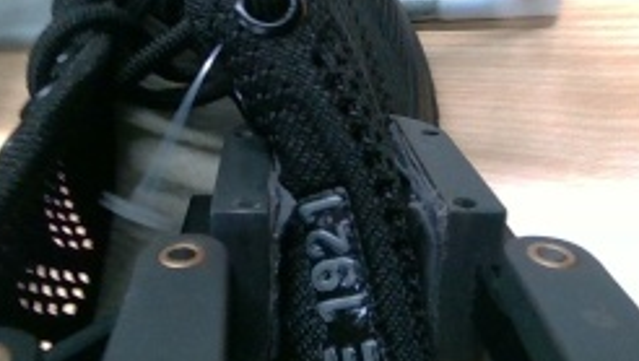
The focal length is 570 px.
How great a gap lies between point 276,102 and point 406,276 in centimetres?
3.2

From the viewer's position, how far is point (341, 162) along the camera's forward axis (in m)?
0.084

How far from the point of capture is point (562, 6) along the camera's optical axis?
176 millimetres

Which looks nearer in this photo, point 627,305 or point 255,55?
point 627,305

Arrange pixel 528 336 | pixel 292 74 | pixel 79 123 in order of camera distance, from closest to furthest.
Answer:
pixel 528 336 → pixel 292 74 → pixel 79 123

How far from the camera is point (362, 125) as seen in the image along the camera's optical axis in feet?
0.282

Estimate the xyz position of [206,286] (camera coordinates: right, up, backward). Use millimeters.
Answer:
(-13, -12, -65)

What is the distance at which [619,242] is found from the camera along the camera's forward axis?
14.2cm

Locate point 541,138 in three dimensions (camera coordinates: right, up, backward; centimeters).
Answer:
(6.1, 1.2, -16.1)

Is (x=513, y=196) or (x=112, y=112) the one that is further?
(x=513, y=196)

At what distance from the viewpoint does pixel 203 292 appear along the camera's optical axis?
64 mm

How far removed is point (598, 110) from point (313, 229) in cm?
11.1

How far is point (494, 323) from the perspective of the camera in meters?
0.073

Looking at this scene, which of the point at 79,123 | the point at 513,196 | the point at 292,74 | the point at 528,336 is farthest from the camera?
the point at 513,196

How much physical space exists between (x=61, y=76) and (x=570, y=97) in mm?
134

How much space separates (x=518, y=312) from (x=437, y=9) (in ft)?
0.480

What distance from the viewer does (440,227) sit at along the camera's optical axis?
0.077m

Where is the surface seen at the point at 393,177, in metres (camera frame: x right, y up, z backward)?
(0.011, 0.001, -0.086)

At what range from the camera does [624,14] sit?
167 millimetres

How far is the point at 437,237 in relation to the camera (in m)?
0.078

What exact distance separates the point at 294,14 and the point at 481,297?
49mm

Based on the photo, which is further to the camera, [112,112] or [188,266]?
[112,112]
